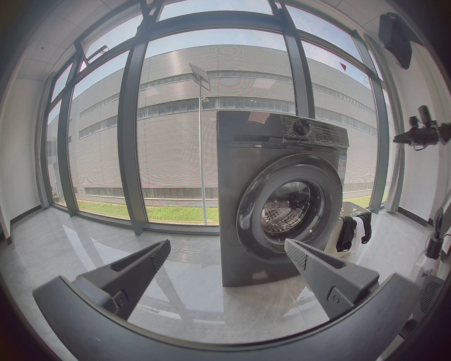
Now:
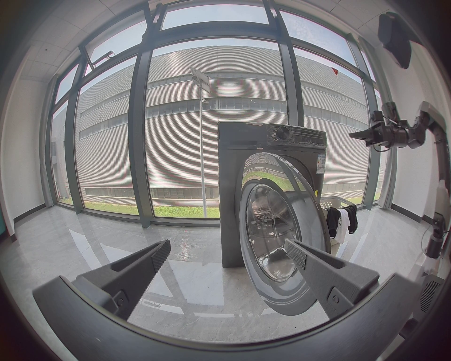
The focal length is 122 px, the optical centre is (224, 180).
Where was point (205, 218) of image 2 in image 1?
[203, 223]
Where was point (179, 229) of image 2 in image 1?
[174, 237]
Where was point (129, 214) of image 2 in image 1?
[122, 219]
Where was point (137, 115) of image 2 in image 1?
[128, 112]
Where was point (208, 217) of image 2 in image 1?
[206, 223]
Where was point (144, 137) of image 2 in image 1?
[136, 135]
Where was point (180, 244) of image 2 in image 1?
[175, 256]
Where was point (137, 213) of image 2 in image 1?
[129, 218]
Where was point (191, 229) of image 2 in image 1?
[188, 238]
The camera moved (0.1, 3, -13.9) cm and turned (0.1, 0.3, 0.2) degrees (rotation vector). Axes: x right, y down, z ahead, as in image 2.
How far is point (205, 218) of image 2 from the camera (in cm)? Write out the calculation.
Same point in image 1: (203, 223)
Lens distortion: small
With the camera's turn undone = (203, 223) rotated by (-0.1, -0.3, -0.2) degrees = (202, 223)
Parallax in y = 223 - 218 = 5 px, too small to triangulate
Depth ≈ 121.7 cm
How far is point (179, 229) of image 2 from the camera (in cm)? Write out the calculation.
Same point in image 1: (174, 237)
Lens distortion: too large to triangulate
Depth ≈ 112.0 cm
